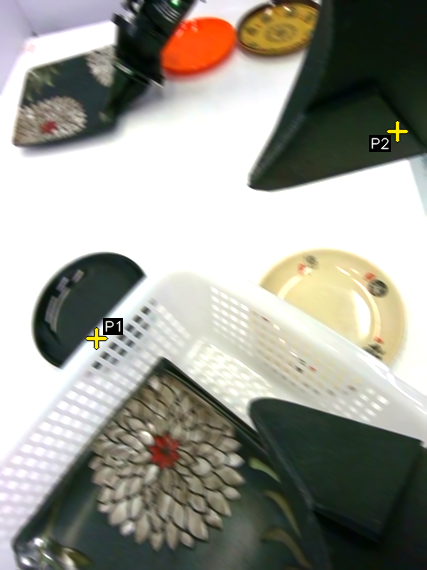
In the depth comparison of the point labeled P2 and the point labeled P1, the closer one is the point labeled P2.
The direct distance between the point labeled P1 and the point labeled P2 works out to 25.9 cm.
